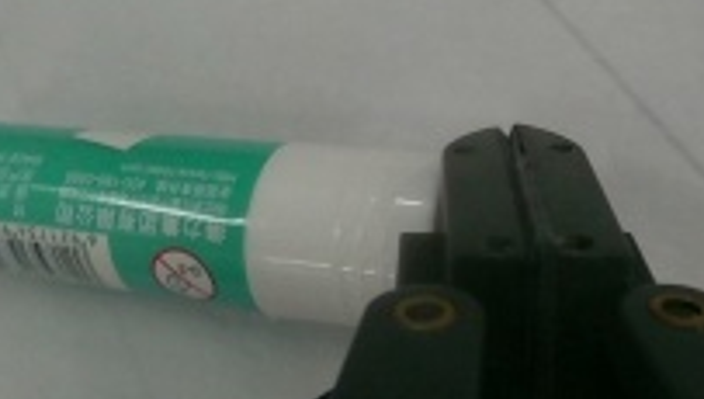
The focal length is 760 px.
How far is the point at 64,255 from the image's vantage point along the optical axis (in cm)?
11.9

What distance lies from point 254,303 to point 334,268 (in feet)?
0.087

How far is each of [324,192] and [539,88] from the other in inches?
1.83

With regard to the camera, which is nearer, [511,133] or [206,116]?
[511,133]

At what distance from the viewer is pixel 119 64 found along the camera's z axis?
15.3 centimetres

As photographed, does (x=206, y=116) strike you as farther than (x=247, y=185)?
Yes

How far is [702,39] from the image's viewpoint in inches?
4.60

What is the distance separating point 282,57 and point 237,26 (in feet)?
0.041

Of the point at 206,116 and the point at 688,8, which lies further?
the point at 206,116

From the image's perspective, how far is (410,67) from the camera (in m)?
0.133

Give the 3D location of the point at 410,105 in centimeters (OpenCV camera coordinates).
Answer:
(1.0, -1.6, 13.0)

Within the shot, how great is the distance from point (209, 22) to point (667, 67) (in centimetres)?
8.6

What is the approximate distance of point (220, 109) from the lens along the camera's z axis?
142mm

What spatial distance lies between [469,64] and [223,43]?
0.160ft

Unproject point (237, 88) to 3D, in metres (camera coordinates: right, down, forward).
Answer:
(-0.021, -0.021, 0.143)

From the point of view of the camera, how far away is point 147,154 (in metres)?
0.116

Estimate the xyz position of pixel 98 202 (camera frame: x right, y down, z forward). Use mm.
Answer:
(-36, 0, 114)

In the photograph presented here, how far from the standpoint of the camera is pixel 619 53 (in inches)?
4.76

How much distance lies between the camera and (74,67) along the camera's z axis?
156 mm

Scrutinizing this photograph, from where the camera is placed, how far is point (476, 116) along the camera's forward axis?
0.413 feet
